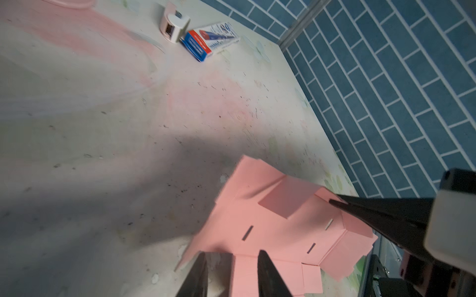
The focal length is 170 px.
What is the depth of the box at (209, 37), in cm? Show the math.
Actual size: about 5.4 cm
Edge pixels: (204, 27), (217, 52)
Size in the image = sqrt((217 - 204)^2 + (52 - 27)^2) = 28 px
Depth = focal length * actual size / size in the image = 170 * 5.4 / 28 = 32.8 cm
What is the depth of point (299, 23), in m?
0.661
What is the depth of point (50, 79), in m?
0.158
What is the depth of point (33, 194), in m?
0.124
